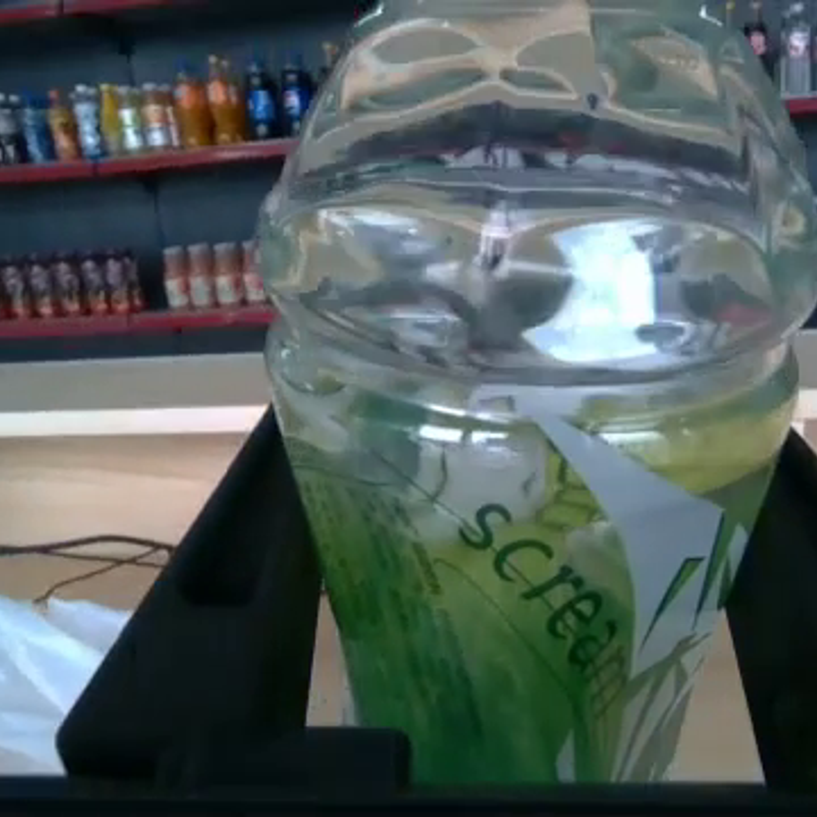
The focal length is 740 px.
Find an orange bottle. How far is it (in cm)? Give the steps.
Pixel: (223, 91)
Edge pixels: (217, 56), (233, 141)
Size in pixels = √((233 − 217)² + (141 − 56)²) = 86 px
True size ≈ 22.4 cm
Depth = focal length × true size / size in pixels = 740 × 22.4 / 86 = 192.7 cm
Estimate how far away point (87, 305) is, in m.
2.022
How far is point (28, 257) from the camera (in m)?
1.995
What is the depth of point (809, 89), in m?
1.984
